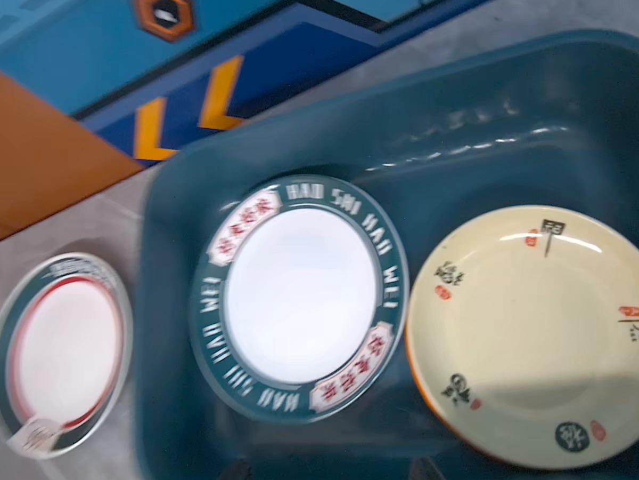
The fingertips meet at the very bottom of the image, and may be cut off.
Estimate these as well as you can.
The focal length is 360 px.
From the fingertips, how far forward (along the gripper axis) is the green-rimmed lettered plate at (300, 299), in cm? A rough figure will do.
~19cm.
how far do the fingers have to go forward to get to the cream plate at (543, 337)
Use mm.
~130mm.
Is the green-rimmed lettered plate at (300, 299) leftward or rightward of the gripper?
Left.
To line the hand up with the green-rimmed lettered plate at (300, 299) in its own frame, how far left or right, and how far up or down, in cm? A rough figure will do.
Left by 2cm, down by 6cm.
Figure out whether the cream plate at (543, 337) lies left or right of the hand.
Right.
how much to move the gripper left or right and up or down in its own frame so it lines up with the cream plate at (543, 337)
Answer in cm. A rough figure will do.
Right by 14cm, down by 6cm.
